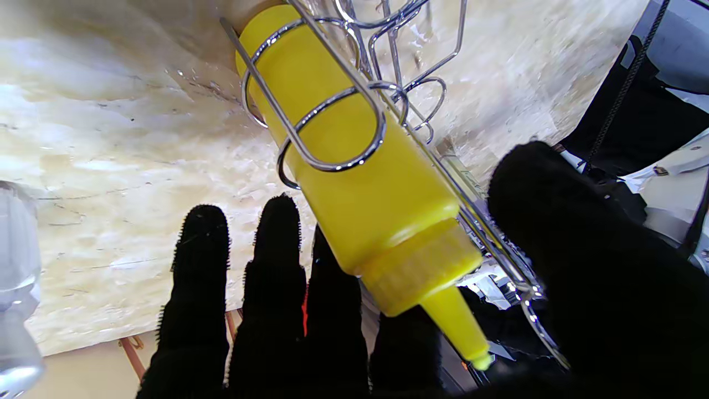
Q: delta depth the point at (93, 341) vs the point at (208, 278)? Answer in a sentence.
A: It's 0.240 meters farther away.
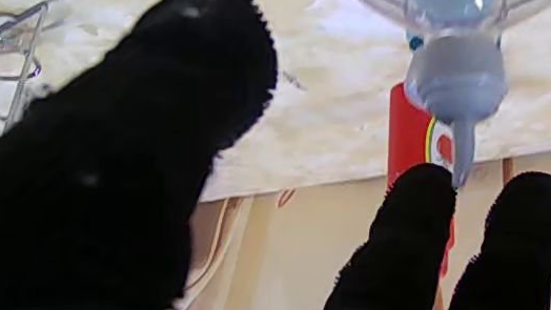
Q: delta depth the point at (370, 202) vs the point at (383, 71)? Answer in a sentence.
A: It's 0.264 meters farther away.
